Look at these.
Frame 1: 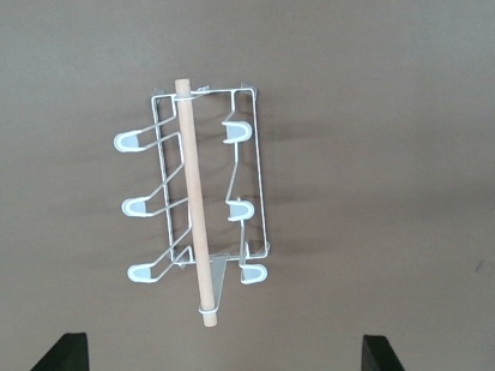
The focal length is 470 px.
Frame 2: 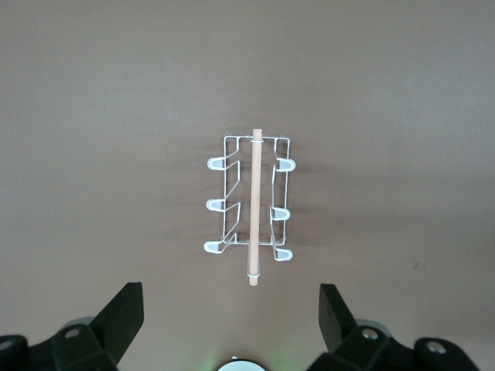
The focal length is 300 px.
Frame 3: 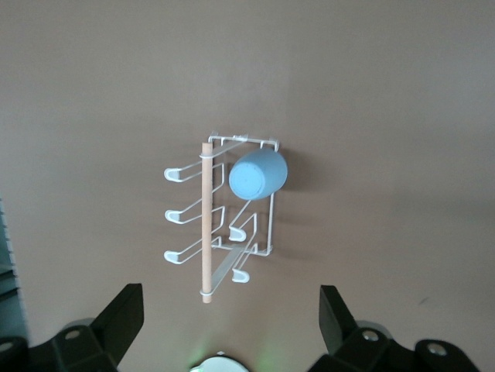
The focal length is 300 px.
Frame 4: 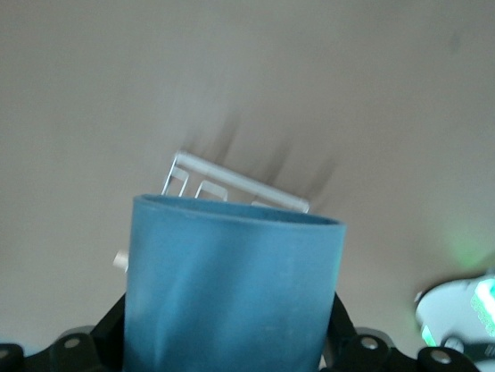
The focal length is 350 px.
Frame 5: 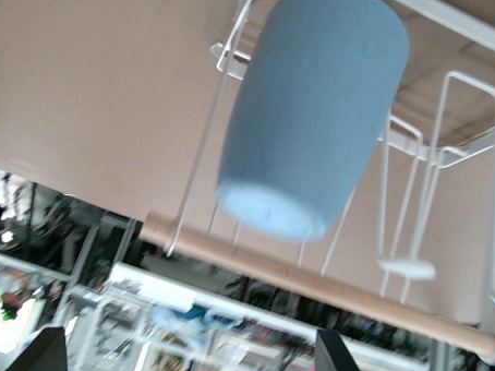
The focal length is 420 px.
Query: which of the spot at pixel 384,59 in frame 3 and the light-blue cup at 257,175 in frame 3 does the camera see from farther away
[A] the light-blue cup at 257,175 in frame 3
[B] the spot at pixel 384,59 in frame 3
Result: [B] the spot at pixel 384,59 in frame 3
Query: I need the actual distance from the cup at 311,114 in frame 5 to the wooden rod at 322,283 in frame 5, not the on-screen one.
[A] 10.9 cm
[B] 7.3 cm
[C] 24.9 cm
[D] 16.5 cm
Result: [A] 10.9 cm
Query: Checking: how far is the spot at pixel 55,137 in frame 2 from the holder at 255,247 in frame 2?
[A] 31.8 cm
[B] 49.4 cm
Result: [B] 49.4 cm
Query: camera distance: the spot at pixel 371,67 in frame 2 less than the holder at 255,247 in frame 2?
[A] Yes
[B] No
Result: [B] No
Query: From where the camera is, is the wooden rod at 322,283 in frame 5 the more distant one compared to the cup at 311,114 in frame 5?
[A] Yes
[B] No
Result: [A] Yes
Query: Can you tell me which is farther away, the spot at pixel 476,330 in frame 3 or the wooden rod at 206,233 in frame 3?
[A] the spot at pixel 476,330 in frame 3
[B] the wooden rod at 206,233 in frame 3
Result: [A] the spot at pixel 476,330 in frame 3
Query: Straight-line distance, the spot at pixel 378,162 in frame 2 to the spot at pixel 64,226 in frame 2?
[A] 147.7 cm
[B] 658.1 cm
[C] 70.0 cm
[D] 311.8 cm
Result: [C] 70.0 cm
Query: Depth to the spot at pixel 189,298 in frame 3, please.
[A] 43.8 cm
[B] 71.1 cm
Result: [B] 71.1 cm
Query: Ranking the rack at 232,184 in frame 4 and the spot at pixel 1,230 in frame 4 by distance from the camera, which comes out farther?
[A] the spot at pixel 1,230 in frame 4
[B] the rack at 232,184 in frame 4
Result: [A] the spot at pixel 1,230 in frame 4
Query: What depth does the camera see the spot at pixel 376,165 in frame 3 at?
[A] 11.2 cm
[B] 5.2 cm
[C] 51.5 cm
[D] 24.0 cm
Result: [C] 51.5 cm
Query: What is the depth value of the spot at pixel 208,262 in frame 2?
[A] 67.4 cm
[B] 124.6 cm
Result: [A] 67.4 cm
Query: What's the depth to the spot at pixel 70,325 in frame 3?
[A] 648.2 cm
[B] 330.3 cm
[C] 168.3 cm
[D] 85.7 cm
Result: [D] 85.7 cm
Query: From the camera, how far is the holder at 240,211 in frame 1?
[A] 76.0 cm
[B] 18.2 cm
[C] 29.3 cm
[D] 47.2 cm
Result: [D] 47.2 cm
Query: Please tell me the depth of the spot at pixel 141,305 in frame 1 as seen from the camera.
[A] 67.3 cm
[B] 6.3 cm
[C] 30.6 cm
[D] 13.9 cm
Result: [A] 67.3 cm
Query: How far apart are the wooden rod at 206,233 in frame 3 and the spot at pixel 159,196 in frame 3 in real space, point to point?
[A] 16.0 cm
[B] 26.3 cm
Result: [B] 26.3 cm
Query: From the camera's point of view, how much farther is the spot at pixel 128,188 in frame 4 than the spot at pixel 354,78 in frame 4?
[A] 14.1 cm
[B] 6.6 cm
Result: [A] 14.1 cm
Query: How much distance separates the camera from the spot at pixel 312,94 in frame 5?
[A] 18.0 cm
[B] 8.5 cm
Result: [A] 18.0 cm
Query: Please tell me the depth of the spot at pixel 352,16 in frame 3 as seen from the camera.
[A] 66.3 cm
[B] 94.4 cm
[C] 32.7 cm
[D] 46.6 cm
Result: [D] 46.6 cm
